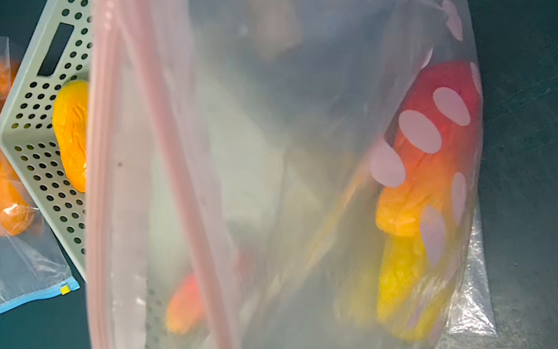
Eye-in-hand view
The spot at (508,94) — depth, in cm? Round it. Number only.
32
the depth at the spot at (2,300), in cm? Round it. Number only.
50
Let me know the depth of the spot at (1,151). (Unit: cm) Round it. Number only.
46
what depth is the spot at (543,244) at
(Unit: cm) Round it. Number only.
32
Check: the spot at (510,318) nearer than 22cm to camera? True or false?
false
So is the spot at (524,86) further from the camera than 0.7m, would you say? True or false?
false
